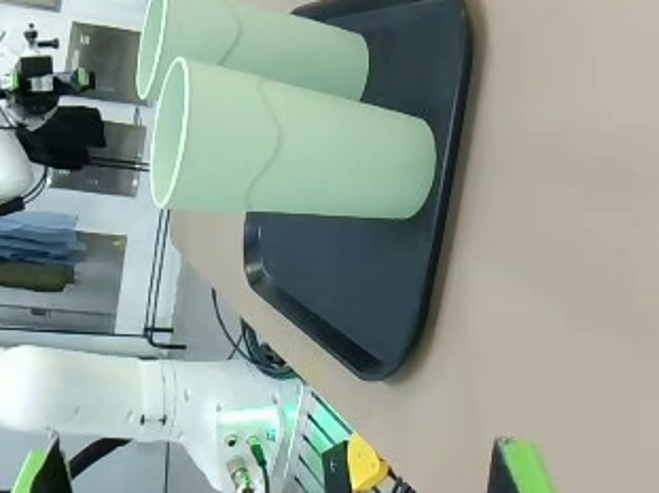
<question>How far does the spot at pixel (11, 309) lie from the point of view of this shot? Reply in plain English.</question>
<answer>The depth is 4.114 m.</answer>
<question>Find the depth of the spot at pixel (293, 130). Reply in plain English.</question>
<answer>I'd say 0.413 m.</answer>
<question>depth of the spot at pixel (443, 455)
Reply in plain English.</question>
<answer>I'd say 0.423 m.</answer>
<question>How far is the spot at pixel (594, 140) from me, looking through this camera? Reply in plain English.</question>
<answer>Somewhere near 0.339 m.</answer>
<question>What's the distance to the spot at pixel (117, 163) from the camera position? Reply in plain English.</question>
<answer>It's roughly 4.147 m from the lens.</answer>
